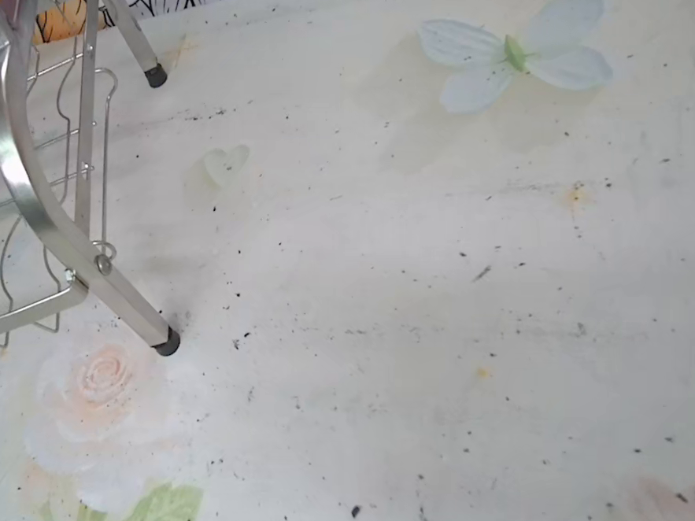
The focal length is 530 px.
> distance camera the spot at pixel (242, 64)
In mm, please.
roughly 413 mm
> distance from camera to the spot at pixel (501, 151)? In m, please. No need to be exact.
roughly 0.33 m
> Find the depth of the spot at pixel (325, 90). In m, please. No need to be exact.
roughly 0.38 m
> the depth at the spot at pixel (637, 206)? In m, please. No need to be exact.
roughly 0.30 m
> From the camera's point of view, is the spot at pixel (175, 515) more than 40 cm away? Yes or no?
no
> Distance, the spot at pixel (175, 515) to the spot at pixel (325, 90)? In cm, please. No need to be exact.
roughly 27 cm
